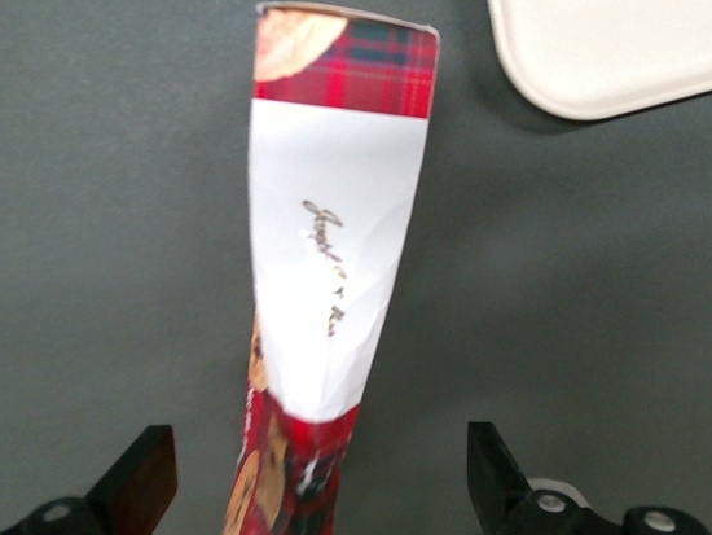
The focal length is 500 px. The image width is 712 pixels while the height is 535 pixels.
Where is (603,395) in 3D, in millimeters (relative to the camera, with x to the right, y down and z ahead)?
(108, 56, 218)

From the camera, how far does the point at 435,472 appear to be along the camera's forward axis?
0.229m

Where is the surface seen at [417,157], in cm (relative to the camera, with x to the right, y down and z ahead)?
(1.4, -2.5, 11.3)

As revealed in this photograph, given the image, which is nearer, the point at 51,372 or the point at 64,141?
the point at 64,141

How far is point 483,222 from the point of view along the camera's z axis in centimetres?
19.7

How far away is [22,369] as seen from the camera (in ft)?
0.705

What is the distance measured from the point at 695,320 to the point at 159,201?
22.4cm

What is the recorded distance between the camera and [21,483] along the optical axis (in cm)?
23.1

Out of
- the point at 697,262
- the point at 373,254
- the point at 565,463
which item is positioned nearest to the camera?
the point at 373,254

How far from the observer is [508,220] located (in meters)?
0.197

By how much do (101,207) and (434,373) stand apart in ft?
0.496

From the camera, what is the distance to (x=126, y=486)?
0.117 meters

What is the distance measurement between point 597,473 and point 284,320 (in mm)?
188

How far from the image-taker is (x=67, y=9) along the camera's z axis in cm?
17.6

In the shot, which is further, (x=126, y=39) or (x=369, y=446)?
(x=369, y=446)

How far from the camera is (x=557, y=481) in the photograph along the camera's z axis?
23.1 centimetres

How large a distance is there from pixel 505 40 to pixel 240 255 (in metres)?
0.126

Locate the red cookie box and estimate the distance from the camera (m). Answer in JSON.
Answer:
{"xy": [337, 258], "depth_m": 0.114}
